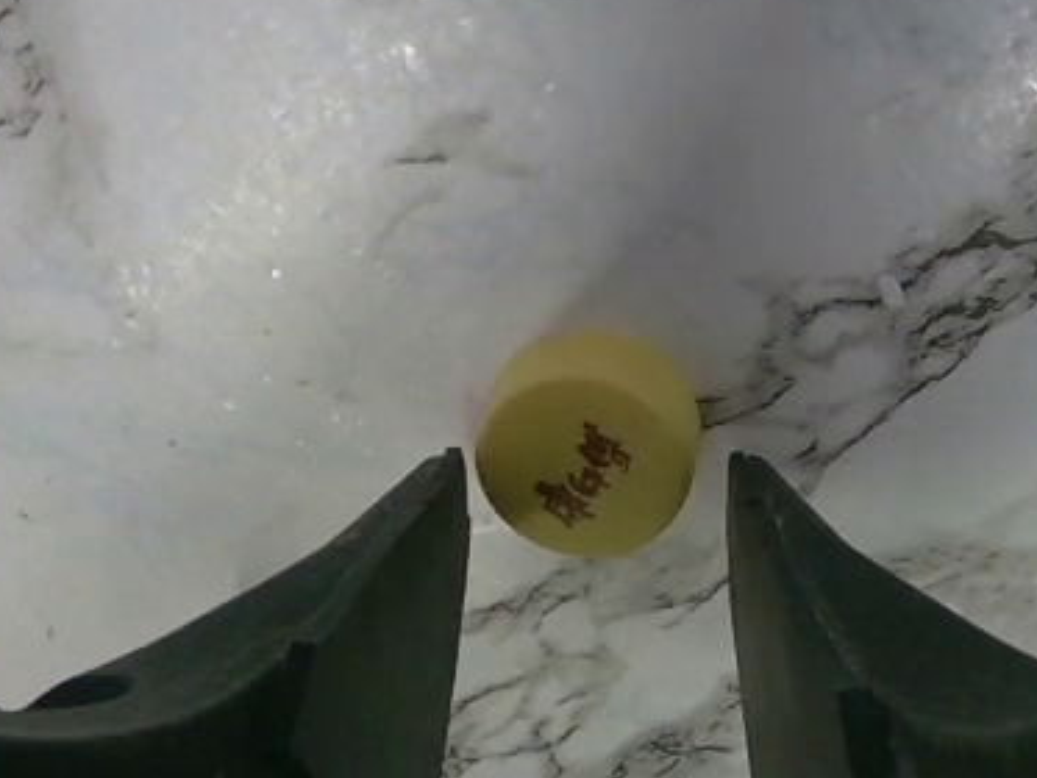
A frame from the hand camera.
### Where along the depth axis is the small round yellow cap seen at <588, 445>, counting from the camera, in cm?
I'd say 14.3 cm.

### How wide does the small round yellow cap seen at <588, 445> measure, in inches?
roughly 1.1 in

